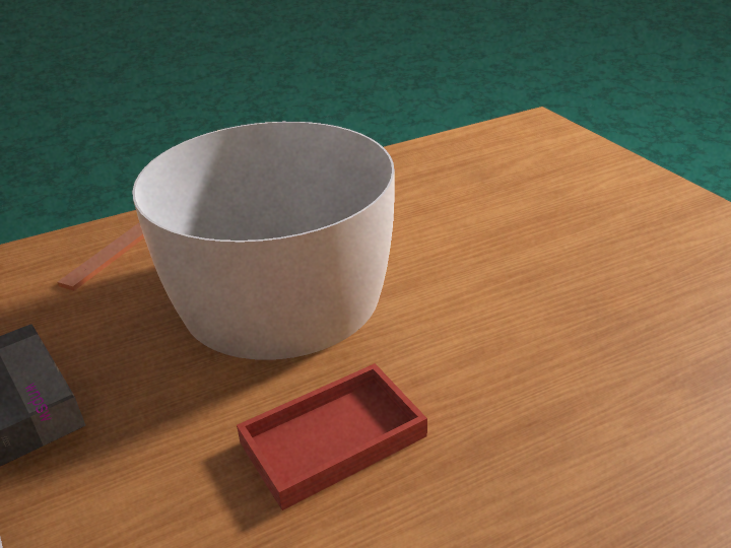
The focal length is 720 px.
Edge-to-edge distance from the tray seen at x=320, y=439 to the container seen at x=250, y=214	2.9 centimetres
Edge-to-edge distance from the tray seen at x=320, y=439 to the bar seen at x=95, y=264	15.6 centimetres
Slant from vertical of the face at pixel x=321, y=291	6°
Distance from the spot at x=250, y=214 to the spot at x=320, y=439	16.5 centimetres
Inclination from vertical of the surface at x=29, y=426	0°
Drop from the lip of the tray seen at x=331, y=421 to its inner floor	0.8 centimetres
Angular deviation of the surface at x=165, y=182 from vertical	2°
